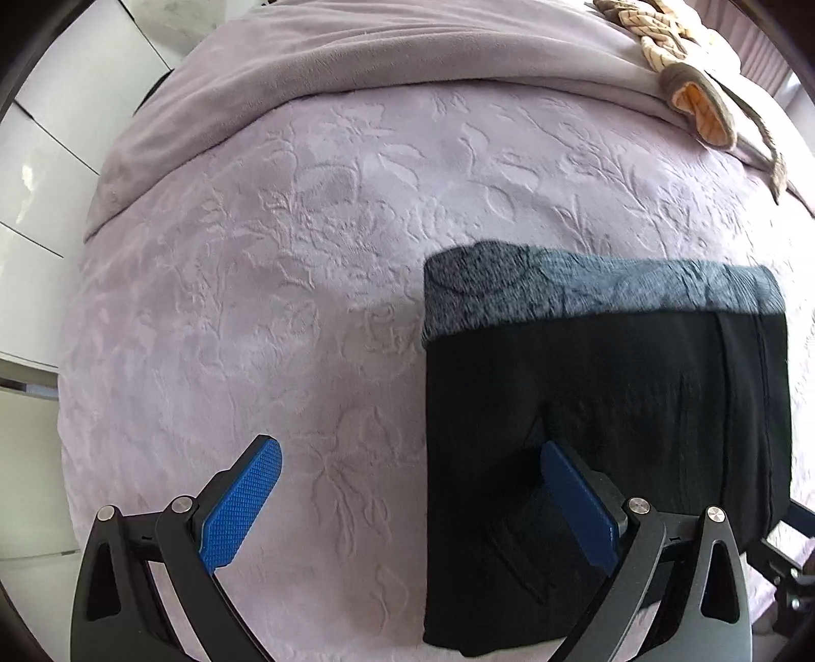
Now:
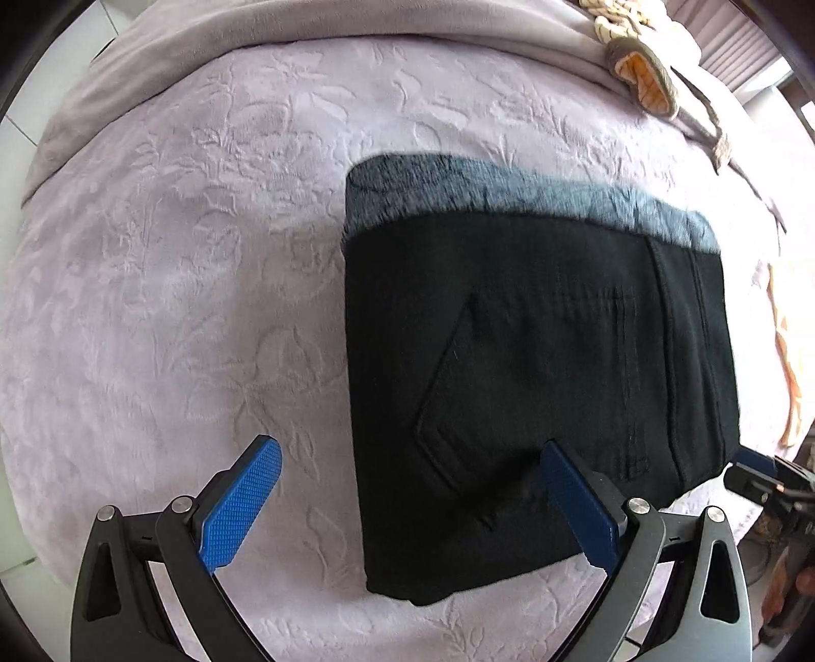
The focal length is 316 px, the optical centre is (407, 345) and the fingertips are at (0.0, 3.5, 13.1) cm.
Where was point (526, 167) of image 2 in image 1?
[599, 233]
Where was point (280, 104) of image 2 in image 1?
[347, 167]
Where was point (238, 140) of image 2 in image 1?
[308, 207]
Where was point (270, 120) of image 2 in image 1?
[339, 186]
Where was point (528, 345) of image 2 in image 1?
[596, 442]
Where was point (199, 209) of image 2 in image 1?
[274, 279]
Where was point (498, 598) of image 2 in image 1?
[539, 653]
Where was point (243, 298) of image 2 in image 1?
[323, 374]
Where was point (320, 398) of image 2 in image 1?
[397, 471]
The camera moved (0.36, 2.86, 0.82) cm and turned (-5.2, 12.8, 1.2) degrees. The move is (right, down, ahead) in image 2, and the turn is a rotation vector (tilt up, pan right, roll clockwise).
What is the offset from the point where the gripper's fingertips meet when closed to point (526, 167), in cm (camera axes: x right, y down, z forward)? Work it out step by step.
Match in image 1: (599, 233)
Lens distortion: too large to triangulate
Estimated depth ≈ 18.5 cm
Right of the camera ≈ 8.4 cm
Down from the camera ≈ -12.5 cm
Offset = (right, down, depth) - fingertips = (8.4, -12.5, 18.5) - (0.0, 3.5, 13.1) = (8.4, -16.0, 5.4) cm
If I closed now, would that point be between the fingertips? no
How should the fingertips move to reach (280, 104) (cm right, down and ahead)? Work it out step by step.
Match in image 1: (347, 167)
Lens distortion: too large to triangulate
Estimated depth ≈ 16.3 cm
Right of the camera ≈ -9.1 cm
Down from the camera ≈ -17.3 cm
Offset = (right, down, depth) - fingertips = (-9.1, -17.3, 16.3) - (0.0, 3.5, 13.1) = (-9.1, -20.8, 3.2) cm
If I closed now, would that point be between the fingertips? no
